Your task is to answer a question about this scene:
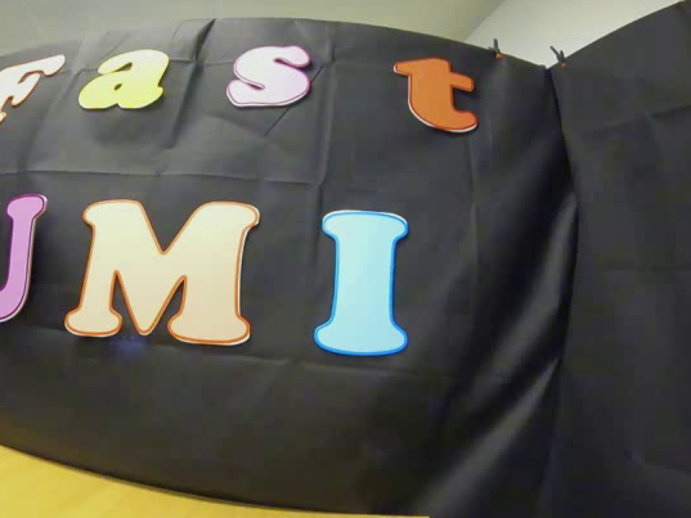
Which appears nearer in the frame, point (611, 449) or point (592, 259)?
point (611, 449)

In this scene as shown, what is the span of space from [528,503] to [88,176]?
4.383 ft

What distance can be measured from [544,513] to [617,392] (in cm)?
36.9

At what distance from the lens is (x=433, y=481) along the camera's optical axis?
0.77 meters

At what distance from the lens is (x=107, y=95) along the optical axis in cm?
85.8

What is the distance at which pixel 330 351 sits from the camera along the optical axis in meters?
0.77

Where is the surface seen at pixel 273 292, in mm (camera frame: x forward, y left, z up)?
(789, 139, -72)

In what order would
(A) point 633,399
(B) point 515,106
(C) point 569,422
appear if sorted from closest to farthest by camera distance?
(A) point 633,399
(C) point 569,422
(B) point 515,106

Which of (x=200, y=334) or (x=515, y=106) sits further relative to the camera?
(x=515, y=106)

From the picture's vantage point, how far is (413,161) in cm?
90.8

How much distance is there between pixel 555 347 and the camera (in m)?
0.86

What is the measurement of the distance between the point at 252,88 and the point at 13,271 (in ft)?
2.37

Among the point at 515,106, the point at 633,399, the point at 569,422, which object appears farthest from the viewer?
the point at 515,106

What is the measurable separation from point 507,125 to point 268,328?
2.696 ft

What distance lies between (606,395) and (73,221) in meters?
1.19

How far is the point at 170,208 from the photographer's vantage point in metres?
0.80

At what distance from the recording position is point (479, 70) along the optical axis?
102.8 cm

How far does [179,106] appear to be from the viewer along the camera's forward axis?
2.845 ft

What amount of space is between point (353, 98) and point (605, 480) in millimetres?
1099

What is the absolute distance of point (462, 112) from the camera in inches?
38.10

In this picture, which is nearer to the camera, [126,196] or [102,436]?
[102,436]

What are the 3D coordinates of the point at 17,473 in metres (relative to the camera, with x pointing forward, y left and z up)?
(0.490, 0.614, -0.425)

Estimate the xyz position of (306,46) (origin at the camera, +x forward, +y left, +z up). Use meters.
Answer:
(0.977, 0.074, 0.656)
